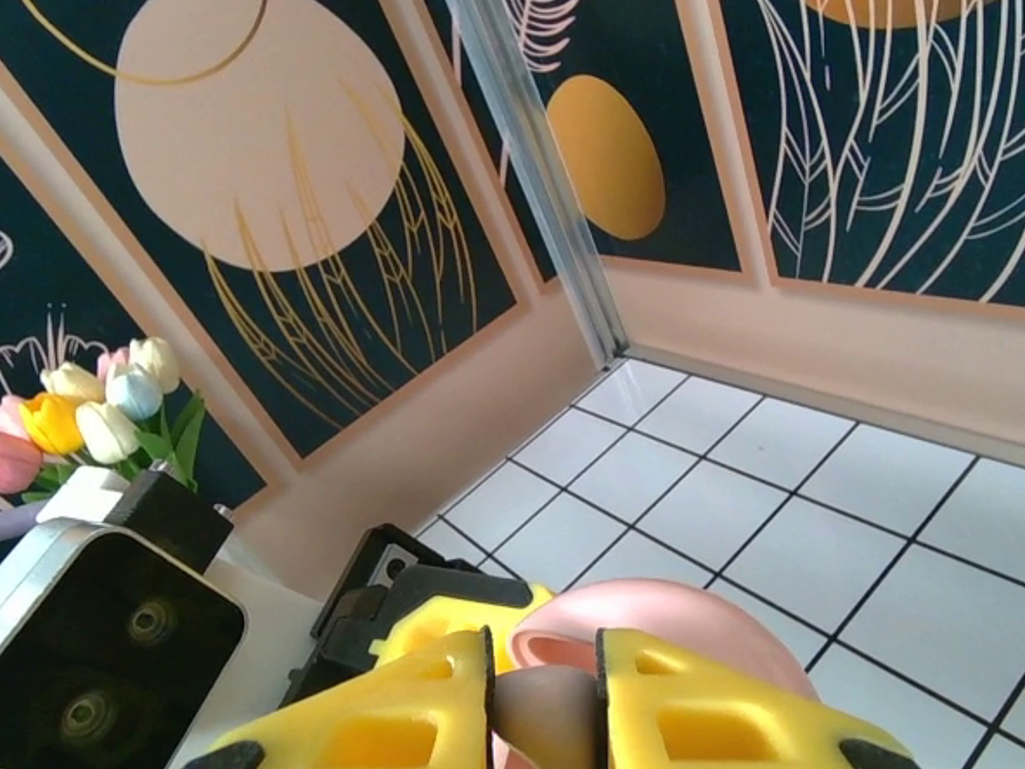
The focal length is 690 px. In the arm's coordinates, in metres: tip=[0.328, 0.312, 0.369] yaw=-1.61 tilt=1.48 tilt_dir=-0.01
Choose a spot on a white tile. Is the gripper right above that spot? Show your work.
White tile: at (961, 629)
Spot straight below the gripper: (549, 674)
Offset right in the image: about 0.153 m
Offset up in the image: about 0.232 m
Image right, in the arm's axes = (cos(yaw), sin(yaw)) = (cos(-1.61), sin(-1.61)) = (-0.039, -0.999)
Image up, in the arm's axes = (-sin(yaw), cos(yaw)) = (0.999, -0.039)
Move = offset right * image right + offset up * image up = 0.153 * (-0.039, -0.999) + 0.232 * (0.999, -0.039) = (0.226, -0.162) m
New position = tip + move = (0.328, 0.312) + (0.226, -0.162) = (0.554, 0.150) m
Distance to move = sqrt(0.226^2 + (-0.162)^2) = 0.278 m
Lined up (within 0.02 m)? 0.278 >= 0.02, so no
